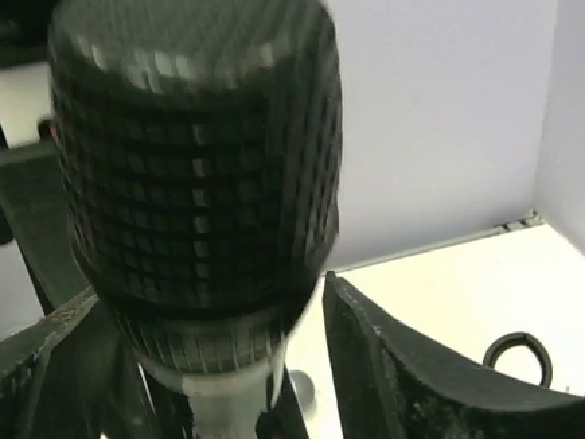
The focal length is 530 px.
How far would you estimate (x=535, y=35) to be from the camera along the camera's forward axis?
736 millimetres

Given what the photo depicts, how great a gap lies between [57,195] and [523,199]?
87.7cm

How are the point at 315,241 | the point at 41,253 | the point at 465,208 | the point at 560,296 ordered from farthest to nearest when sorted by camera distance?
the point at 465,208, the point at 560,296, the point at 41,253, the point at 315,241

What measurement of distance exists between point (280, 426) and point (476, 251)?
73.0 cm

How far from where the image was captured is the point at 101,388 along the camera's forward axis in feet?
0.41

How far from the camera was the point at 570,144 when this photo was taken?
0.77 m

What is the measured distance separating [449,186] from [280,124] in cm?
81.9

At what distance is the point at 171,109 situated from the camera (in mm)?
68

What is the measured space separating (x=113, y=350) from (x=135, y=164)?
0.268 feet

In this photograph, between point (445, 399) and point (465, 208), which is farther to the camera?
point (465, 208)

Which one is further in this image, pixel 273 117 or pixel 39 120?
pixel 39 120

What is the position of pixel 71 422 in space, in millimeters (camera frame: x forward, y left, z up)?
(103, 45, -41)

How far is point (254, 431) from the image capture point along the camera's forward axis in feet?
0.46

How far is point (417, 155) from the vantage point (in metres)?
0.81

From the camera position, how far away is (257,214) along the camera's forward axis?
3.16 inches

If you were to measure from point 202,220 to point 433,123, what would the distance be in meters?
0.75

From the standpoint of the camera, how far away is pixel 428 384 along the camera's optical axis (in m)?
0.08

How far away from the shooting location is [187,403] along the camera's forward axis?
0.389ft

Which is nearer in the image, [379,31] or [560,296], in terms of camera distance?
[379,31]

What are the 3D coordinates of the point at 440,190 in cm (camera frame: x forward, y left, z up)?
(85.5, -23.1, 4.5)

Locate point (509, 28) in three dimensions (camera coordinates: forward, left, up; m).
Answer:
(0.722, -0.285, 0.252)

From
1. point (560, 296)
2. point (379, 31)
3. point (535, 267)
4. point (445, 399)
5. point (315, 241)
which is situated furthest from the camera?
point (535, 267)

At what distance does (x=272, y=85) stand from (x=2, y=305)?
888 millimetres
